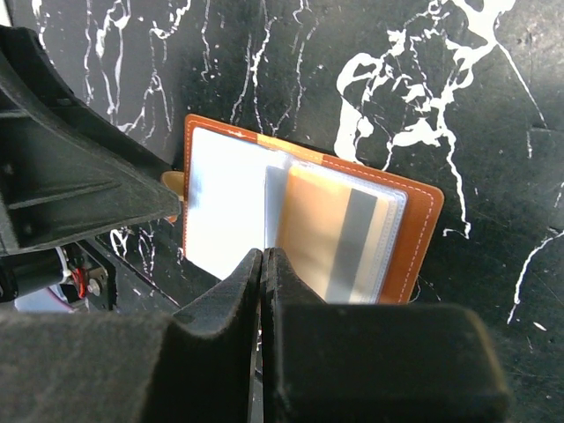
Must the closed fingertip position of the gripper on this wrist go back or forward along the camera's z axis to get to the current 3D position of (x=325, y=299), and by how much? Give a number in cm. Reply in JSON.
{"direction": "forward", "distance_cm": 3.1}

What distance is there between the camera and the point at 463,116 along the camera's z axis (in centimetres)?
13.2

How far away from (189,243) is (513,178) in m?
0.19

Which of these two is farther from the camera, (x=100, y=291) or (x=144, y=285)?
(x=100, y=291)

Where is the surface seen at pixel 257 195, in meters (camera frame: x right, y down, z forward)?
(-0.014, -0.011, 0.191)

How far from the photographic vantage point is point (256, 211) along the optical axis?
7.67 inches

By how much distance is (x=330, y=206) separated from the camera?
16.6 centimetres

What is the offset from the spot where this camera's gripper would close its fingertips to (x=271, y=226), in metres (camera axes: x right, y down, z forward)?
(0.002, -0.010, 0.041)

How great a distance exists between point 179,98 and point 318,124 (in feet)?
0.35

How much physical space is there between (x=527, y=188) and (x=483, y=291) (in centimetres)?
4.6

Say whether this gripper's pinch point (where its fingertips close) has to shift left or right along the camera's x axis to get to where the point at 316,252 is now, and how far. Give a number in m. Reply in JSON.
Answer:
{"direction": "right", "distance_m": 0.025}

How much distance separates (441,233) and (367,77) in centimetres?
7.5

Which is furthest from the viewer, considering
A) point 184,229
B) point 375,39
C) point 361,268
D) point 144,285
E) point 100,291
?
point 100,291

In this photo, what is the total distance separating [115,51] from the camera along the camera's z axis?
0.25 metres

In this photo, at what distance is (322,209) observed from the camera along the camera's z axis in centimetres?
16.9

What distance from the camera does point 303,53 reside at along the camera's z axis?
0.542ft

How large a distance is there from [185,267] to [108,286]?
0.14 m

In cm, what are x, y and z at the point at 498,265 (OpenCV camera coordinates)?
(8.7, 2.0, 13.8)

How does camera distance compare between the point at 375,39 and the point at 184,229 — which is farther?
the point at 184,229

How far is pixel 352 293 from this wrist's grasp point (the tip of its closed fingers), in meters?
0.05

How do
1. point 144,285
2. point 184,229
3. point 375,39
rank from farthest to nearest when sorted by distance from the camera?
point 144,285, point 184,229, point 375,39

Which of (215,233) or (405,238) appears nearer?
(405,238)

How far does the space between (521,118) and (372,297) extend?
9.6 centimetres

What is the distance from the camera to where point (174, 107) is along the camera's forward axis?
0.23 meters

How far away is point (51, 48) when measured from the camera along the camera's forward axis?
31.0 centimetres

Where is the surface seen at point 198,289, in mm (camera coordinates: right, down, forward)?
(-65, 58, 268)

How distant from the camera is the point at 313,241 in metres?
0.18
